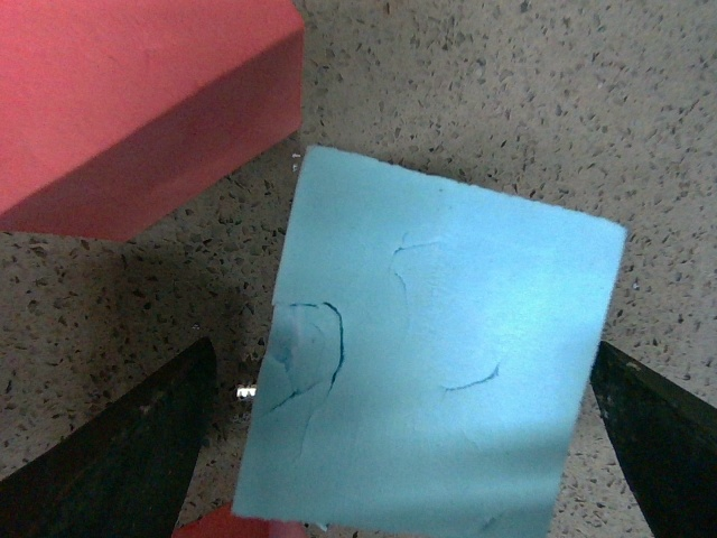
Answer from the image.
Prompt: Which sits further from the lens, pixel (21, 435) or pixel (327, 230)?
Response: pixel (21, 435)

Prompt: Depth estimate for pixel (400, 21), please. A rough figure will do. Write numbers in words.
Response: one hundred thirty-one millimetres

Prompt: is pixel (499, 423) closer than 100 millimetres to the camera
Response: yes

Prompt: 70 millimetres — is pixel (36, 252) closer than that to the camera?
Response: no

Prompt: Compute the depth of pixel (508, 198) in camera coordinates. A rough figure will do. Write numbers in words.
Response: seventy-five millimetres

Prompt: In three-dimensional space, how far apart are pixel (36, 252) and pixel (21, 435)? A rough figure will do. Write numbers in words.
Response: fifty millimetres

